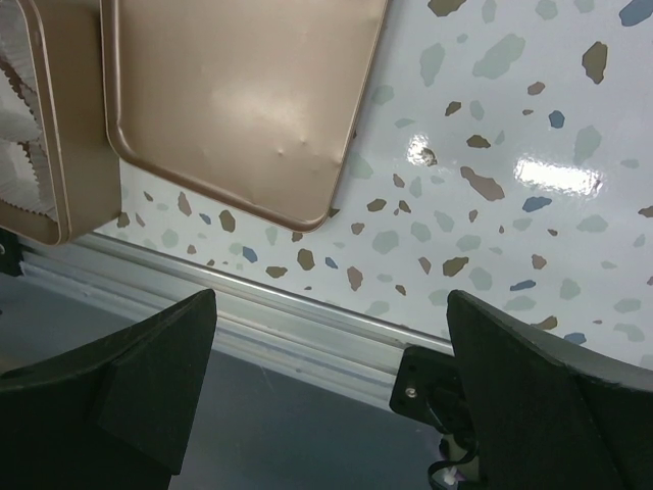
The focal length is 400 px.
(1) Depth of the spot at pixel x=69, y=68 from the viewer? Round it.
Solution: The spot at pixel x=69, y=68 sits about 26 cm away.
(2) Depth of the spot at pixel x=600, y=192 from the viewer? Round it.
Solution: The spot at pixel x=600, y=192 sits about 23 cm away.
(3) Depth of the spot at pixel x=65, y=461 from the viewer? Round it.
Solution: The spot at pixel x=65, y=461 sits about 7 cm away.
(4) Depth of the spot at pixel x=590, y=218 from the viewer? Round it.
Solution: The spot at pixel x=590, y=218 sits about 24 cm away.
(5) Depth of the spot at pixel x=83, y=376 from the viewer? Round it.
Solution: The spot at pixel x=83, y=376 sits about 7 cm away.
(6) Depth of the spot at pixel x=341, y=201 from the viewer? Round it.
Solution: The spot at pixel x=341, y=201 sits about 28 cm away.
